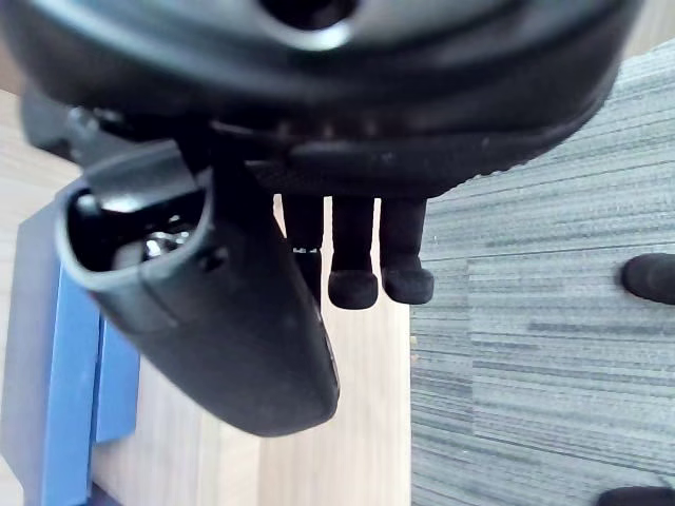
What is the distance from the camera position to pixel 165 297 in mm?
48

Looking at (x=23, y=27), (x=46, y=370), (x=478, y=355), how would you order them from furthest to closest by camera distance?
(x=478, y=355) → (x=46, y=370) → (x=23, y=27)

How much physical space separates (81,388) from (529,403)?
2.056ft

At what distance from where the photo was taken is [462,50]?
4.1cm

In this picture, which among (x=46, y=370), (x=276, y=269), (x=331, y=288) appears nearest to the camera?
(x=276, y=269)

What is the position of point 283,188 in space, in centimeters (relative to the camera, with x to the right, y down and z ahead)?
(-1.3, -1.4, 6.7)

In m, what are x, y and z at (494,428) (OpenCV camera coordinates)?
(0.265, 0.304, 0.559)

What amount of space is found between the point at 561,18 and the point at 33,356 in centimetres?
47.4

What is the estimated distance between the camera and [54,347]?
1.006ft

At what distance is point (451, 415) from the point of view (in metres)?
0.602

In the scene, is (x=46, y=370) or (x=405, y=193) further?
(x=46, y=370)

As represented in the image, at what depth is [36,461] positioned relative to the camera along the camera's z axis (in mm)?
300

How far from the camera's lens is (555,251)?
53.5cm

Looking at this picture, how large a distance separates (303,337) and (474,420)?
0.631 metres

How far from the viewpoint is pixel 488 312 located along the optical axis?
1.913ft

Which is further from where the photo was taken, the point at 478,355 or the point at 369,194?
the point at 478,355

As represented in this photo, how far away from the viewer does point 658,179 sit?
468 mm

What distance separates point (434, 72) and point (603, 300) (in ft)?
1.979

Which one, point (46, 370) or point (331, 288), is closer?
point (331, 288)

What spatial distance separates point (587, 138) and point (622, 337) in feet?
1.055

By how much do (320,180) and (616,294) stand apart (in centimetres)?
59.9

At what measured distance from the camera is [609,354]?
0.481 meters

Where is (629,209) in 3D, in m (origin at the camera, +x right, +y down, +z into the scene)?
(0.438, -0.072, 0.484)
